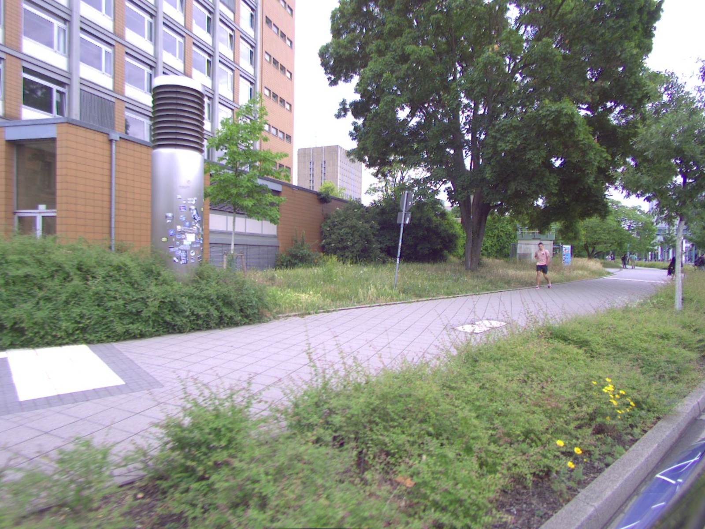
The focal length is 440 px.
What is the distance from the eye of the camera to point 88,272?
657cm

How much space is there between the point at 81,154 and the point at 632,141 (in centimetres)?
1432

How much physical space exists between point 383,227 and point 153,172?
26001 mm

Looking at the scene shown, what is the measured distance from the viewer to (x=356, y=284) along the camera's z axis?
13.4m

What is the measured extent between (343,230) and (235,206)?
50.4 feet

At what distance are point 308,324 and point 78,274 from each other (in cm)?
383

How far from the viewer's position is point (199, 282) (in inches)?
301

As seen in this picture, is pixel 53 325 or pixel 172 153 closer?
pixel 53 325

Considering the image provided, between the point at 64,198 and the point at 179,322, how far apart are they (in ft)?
28.1

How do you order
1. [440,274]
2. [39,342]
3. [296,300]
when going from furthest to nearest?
[440,274], [296,300], [39,342]

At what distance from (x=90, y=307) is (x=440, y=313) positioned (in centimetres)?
698

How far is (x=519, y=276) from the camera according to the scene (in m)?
21.1

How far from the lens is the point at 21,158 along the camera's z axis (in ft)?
44.4

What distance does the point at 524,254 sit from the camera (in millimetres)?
34986

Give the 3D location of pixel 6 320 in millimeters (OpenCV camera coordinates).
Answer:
(-4541, 707, 5415)

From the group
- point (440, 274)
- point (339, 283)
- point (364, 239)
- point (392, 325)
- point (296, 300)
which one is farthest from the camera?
point (364, 239)

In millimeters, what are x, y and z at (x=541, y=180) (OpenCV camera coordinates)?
(7522, -3233, 18107)

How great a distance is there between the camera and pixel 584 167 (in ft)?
66.8

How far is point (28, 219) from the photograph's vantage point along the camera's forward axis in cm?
1379

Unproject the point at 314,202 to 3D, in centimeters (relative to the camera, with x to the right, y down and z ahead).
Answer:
(-241, -371, 2720)

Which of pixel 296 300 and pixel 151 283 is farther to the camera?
pixel 296 300

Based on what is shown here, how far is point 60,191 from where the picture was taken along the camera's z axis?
1244cm

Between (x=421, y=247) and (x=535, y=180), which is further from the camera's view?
(x=421, y=247)
